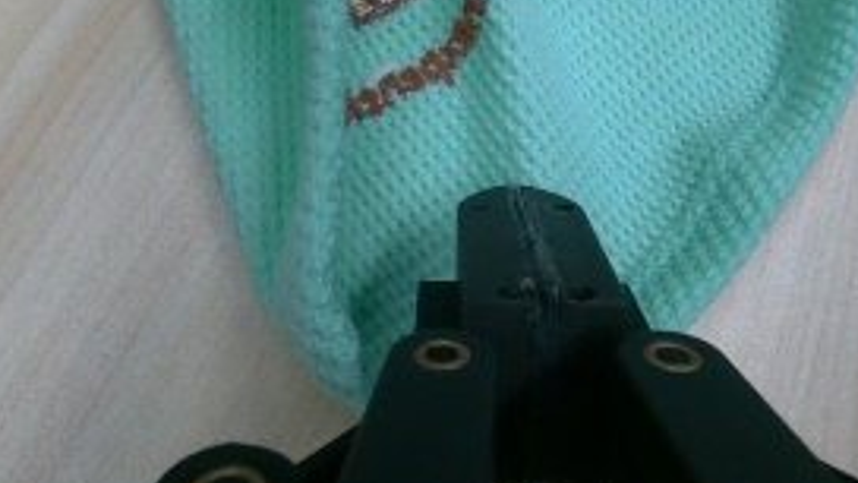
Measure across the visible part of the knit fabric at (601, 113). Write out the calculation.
True size ≈ 11.3 cm
Edges: (203, 113), (837, 113)
Size in the image = 837 − 203 = 634 px
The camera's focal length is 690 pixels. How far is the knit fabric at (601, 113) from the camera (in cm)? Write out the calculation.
Depth = focal length × true size / size in the image = 690 × 11.3 / 634 = 12.3 cm
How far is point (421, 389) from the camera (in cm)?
6.5
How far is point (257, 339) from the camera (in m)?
0.107
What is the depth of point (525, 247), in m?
0.086
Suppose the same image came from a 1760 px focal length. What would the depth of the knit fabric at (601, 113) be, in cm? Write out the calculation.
Depth = focal length × true size / size in the image = 1760 × 11.3 / 634 = 31.4 cm
